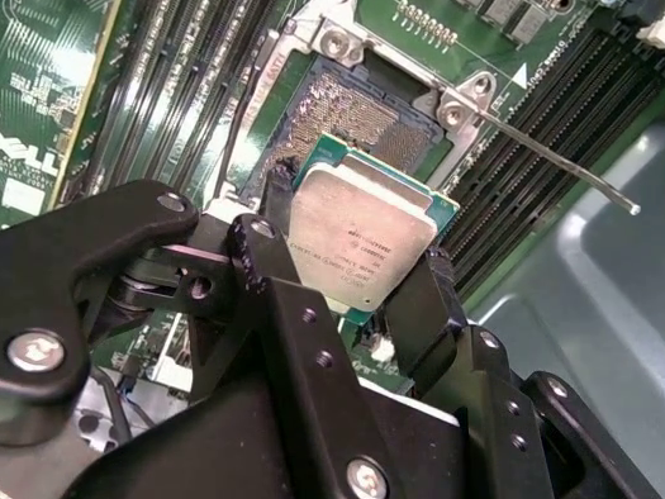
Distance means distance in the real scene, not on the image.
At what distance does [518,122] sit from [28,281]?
0.158 meters

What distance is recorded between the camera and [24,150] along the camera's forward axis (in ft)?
0.558

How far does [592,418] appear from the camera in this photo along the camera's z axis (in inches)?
4.33

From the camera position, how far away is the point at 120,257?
8.7cm

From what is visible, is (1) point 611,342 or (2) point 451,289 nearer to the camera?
(2) point 451,289

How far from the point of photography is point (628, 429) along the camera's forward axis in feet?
0.482

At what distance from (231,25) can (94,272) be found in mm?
102

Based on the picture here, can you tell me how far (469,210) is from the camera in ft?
0.641

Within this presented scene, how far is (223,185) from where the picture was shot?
0.181 metres

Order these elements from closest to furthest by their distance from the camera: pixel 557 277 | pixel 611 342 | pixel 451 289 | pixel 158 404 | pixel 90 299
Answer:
1. pixel 90 299
2. pixel 451 289
3. pixel 611 342
4. pixel 557 277
5. pixel 158 404

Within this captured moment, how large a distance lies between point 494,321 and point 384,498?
0.548 ft

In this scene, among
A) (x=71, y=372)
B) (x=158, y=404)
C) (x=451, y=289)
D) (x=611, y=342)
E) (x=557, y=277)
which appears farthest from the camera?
(x=158, y=404)

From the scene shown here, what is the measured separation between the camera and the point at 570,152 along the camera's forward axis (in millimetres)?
184

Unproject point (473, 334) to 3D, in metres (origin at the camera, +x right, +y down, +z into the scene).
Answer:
(0.034, 0.021, 0.122)

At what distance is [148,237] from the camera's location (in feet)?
0.306

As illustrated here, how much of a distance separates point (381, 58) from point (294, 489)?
136 mm

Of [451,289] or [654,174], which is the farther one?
[654,174]

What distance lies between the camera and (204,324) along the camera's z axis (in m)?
0.110

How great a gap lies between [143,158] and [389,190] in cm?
8.8

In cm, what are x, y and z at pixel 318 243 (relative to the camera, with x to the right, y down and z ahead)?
(-0.4, -0.2, 14.5)

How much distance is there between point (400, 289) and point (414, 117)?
0.060 metres

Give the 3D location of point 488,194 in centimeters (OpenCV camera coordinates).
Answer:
(5.8, -2.1, 19.0)

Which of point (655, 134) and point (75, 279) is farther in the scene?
point (655, 134)
